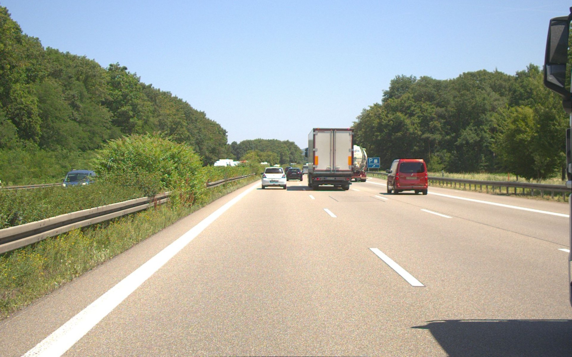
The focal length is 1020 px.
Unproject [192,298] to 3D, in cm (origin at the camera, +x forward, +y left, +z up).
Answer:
(1162, 104, -140)

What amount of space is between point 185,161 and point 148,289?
23916 millimetres

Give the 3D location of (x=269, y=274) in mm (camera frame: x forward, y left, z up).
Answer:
(14296, 208, -1383)

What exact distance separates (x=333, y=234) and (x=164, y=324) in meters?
12.6

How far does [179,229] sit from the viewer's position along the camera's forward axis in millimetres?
23791

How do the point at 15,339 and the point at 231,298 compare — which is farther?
the point at 231,298

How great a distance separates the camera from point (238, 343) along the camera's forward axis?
8703 millimetres

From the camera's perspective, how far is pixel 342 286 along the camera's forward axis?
41.7 feet

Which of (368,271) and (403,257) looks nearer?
(368,271)

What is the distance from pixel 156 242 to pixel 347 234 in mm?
4628

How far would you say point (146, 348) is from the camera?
27.9 feet

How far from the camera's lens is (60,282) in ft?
42.6

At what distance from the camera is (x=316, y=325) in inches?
384

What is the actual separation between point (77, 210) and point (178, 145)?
19.2 meters

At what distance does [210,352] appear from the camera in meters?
8.30

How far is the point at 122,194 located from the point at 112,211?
3305 millimetres

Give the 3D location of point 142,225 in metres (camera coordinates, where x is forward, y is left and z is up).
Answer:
(22.38, 3.11, -1.10)

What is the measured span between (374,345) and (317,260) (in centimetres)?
763

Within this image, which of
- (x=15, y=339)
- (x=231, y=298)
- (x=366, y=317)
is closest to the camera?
(x=15, y=339)

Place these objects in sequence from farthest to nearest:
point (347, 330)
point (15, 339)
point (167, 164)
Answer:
point (167, 164) → point (347, 330) → point (15, 339)

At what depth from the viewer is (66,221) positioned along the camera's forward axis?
15.8m

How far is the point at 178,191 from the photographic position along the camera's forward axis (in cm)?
3172

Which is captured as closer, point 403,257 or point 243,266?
point 243,266
